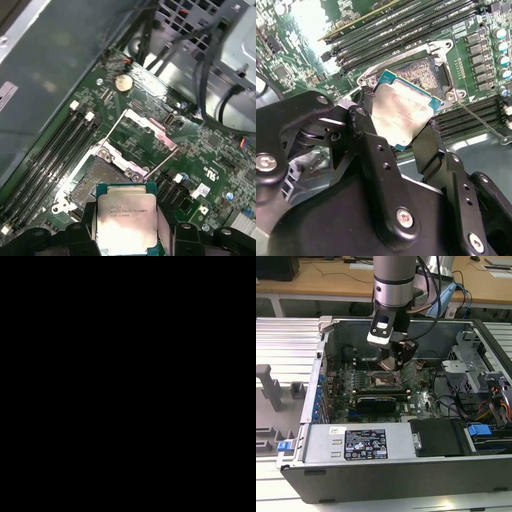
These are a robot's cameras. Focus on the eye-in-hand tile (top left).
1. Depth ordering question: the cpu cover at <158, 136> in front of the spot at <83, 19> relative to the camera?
no
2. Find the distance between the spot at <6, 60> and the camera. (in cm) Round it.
about 9 cm
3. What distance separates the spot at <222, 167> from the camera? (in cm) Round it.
about 25 cm
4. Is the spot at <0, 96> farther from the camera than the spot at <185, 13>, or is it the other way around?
the spot at <185, 13>
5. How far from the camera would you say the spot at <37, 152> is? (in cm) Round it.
about 23 cm
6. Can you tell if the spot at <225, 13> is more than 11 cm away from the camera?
yes
